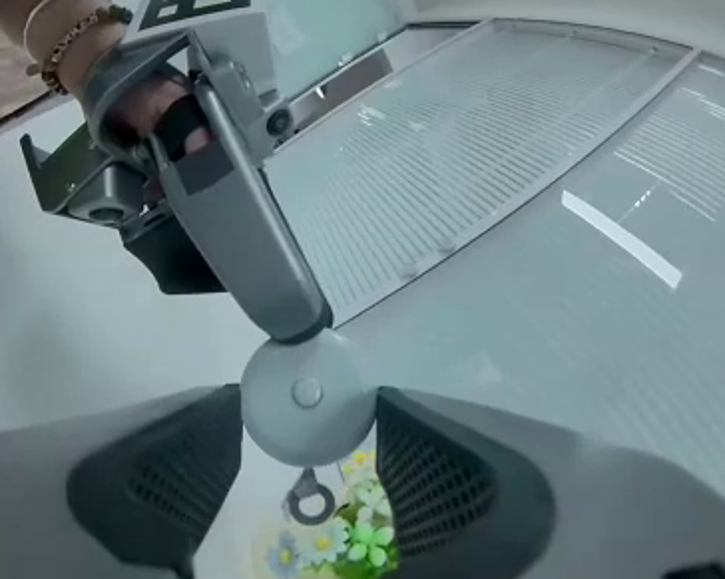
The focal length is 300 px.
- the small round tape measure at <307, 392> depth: 11.1 centimetres
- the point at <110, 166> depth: 9.8 centimetres
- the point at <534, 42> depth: 100.2 centimetres
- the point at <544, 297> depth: 50.4 centimetres
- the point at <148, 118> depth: 9.3 centimetres
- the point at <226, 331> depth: 38.6 centimetres
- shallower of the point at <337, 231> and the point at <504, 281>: the point at <504, 281>
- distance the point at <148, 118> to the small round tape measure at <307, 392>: 13.3 centimetres
